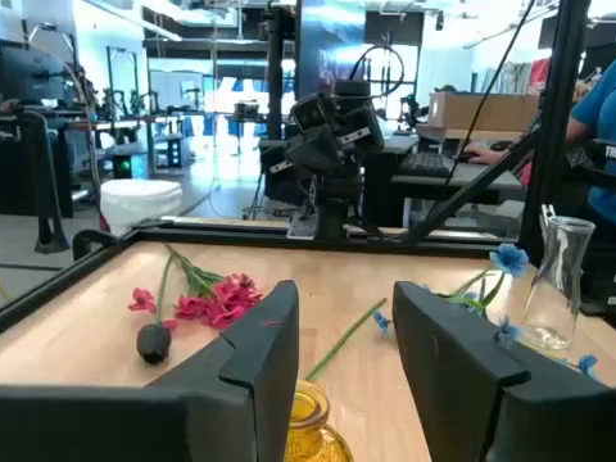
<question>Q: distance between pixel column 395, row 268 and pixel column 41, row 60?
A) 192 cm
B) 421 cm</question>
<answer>B) 421 cm</answer>
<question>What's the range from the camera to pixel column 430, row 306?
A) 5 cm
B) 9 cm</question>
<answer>B) 9 cm</answer>
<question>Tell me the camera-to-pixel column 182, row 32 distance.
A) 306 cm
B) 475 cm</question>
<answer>B) 475 cm</answer>
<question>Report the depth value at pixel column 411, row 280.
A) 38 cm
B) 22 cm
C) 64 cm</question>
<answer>C) 64 cm</answer>
